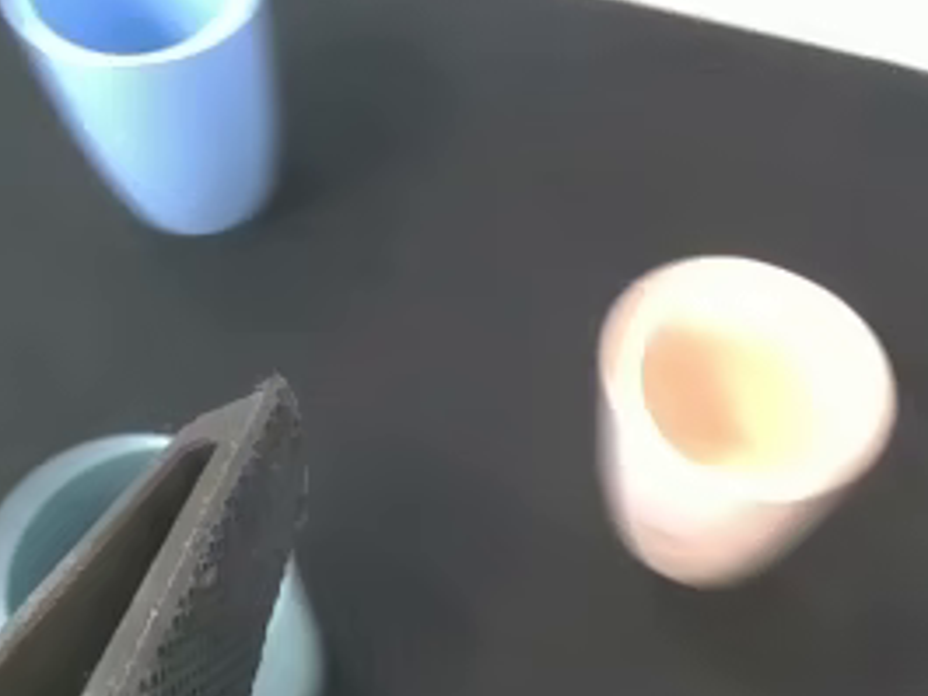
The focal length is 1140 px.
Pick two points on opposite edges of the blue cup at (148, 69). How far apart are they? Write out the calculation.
Physical size ≈ 8.0 cm
Opposite edges: (65, 117), (266, 3)
Size in the image = √((266 - 65)² + (117 - 3)²) = 231 px
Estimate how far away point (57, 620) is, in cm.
9.5
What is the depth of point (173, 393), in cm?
41.6
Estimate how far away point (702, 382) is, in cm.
37.3
